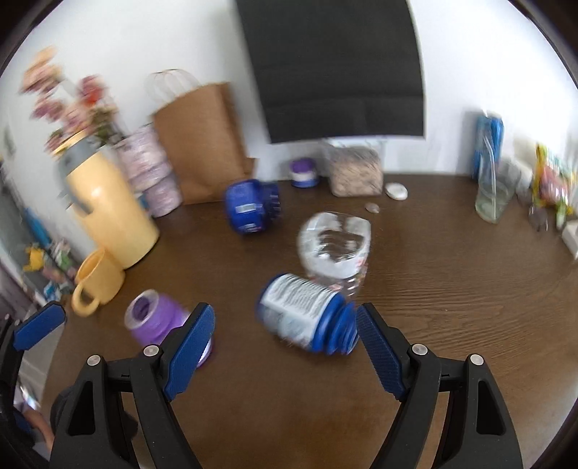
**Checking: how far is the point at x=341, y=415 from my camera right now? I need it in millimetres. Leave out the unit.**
157

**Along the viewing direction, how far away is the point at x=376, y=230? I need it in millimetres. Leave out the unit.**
317

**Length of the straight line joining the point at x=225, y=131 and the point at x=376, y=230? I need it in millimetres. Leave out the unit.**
331

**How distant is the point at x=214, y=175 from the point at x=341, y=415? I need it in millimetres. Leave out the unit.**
468

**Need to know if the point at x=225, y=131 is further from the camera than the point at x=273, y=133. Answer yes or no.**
Yes

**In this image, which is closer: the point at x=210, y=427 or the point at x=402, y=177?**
point at x=210, y=427

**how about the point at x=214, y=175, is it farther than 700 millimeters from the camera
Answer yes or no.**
No

